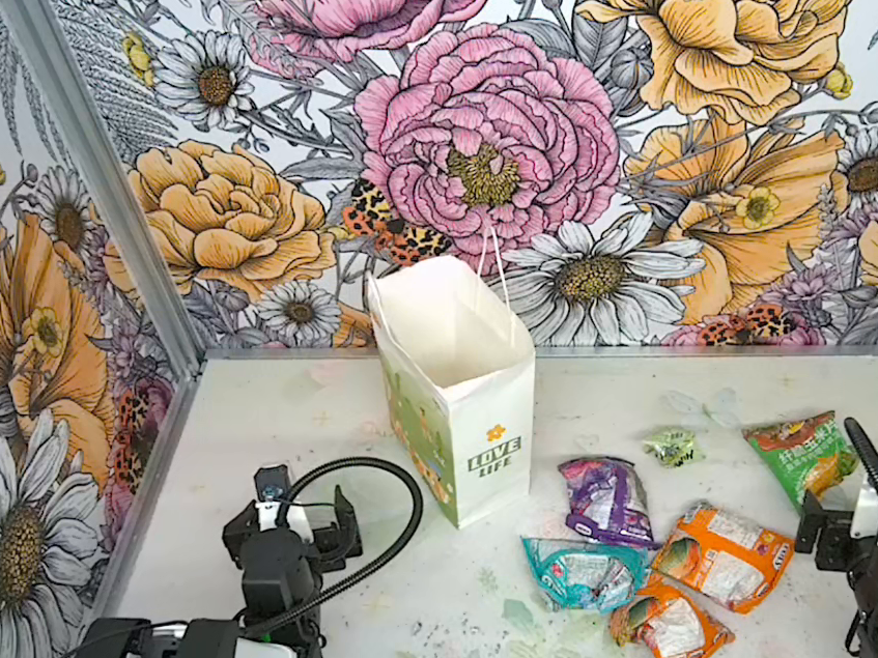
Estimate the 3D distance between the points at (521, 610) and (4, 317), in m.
0.658
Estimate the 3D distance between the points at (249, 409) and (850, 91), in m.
0.915
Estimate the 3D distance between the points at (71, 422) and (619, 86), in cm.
78.1
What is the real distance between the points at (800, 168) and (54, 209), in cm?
92.7
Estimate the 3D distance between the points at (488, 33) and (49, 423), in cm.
68.2
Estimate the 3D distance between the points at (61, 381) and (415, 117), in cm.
53.5
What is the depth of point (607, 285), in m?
1.181
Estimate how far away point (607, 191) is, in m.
1.060
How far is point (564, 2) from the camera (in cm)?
87.8
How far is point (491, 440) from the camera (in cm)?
92.9
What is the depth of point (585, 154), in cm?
102.0
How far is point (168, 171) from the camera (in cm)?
103.1
